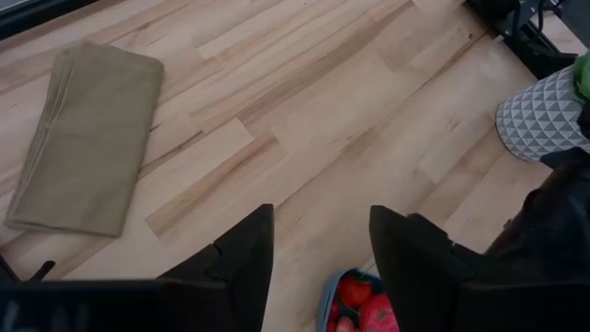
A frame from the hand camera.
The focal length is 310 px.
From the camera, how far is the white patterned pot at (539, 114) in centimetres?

~46.7 centimetres

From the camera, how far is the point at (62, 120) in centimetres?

~36.7 centimetres

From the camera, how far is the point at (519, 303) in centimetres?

~4.5 centimetres

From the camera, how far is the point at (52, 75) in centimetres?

~38.2 centimetres

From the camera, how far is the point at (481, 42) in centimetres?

~60.8 centimetres

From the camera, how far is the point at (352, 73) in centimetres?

~50.8 centimetres

